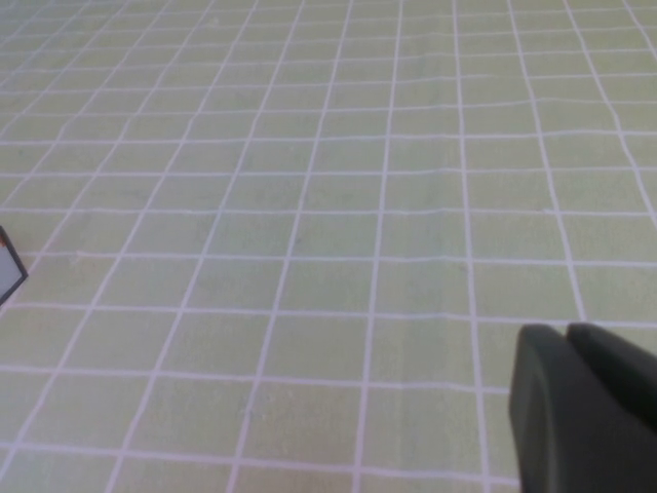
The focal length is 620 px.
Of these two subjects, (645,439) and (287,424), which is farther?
(287,424)

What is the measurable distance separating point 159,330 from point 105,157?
0.19 m

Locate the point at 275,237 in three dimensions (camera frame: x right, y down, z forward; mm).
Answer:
(-30, -13, 368)

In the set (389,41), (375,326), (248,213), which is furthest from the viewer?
(389,41)

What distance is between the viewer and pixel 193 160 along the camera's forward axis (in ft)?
1.45

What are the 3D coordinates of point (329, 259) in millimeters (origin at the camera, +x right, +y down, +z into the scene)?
(1, 0, 349)

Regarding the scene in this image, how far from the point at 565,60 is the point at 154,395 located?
416mm

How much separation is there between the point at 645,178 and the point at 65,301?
34.5cm

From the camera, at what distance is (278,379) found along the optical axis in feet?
0.95

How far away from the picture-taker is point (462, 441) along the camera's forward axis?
257 mm

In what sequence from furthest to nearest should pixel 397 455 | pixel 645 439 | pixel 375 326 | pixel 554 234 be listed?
pixel 554 234 → pixel 375 326 → pixel 397 455 → pixel 645 439

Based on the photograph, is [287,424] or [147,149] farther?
[147,149]

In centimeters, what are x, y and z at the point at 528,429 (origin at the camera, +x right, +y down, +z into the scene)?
(3.5, 2.9, 10.9)

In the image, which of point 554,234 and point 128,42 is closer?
point 554,234

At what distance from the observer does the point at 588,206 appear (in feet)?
1.20

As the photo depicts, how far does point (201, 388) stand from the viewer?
0.29 meters

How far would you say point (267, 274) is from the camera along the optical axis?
344 mm

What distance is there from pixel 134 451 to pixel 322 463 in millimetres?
82

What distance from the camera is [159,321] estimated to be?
0.32 meters

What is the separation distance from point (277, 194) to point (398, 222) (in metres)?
0.08

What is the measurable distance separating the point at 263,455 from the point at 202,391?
46mm

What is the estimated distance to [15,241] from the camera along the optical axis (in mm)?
387

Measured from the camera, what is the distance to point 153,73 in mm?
554
